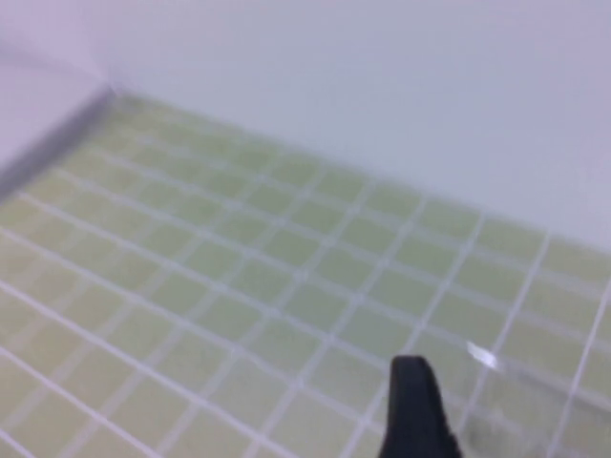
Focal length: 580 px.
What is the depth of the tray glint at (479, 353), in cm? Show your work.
Real span ≈ 2.3 cm
Edge pixels: (466, 343), (497, 366)
Span in pixels = sqrt((497 - 466)^2 + (366 - 343)^2) = 39 px
Depth = focal length * real span / span in pixels = 580 * 2.3 / 39 = 34.2 cm
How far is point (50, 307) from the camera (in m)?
0.415
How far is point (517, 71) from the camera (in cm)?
35.7
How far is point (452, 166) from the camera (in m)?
0.438
